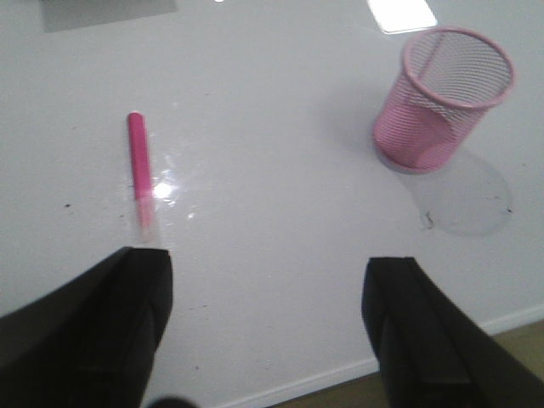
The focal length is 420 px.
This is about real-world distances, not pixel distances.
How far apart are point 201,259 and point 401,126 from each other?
20.3 cm

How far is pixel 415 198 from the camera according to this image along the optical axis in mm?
378

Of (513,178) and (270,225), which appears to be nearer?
(270,225)

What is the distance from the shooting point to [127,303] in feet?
0.291

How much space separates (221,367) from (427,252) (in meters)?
0.190

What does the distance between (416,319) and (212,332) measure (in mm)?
256

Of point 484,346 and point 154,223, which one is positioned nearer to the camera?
point 484,346

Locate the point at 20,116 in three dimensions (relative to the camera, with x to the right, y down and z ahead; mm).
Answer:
(-244, -67, 407)

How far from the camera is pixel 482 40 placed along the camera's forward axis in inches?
13.43

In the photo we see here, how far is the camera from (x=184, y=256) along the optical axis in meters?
0.343

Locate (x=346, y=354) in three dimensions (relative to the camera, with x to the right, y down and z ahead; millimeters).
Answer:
(55, 126, 311)

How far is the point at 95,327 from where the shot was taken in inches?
3.23

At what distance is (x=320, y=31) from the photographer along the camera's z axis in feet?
1.580

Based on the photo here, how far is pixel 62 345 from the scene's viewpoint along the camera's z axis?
73mm

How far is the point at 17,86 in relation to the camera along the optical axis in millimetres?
425

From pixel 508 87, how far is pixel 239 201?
0.754 ft

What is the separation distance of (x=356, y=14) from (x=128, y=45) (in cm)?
26.4

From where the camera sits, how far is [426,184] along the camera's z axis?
0.385m

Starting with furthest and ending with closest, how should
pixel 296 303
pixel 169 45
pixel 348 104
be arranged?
pixel 169 45 > pixel 348 104 > pixel 296 303

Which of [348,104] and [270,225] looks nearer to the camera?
[270,225]

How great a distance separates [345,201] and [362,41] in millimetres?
208

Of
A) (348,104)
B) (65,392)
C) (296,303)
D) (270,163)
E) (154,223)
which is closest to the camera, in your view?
(65,392)

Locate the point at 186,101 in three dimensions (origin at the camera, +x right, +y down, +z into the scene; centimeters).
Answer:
(-8.7, -8.5, 42.3)
